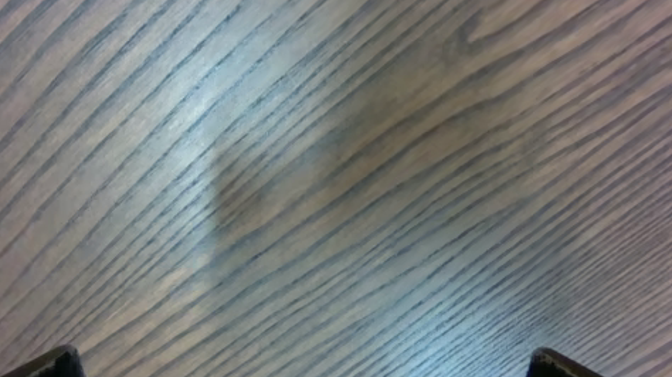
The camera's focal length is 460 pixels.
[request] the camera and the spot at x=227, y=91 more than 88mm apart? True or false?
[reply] True
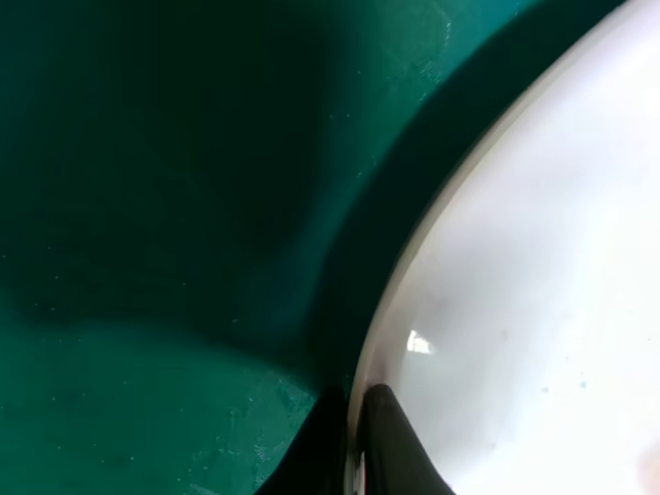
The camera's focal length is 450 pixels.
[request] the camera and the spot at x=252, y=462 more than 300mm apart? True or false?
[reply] False
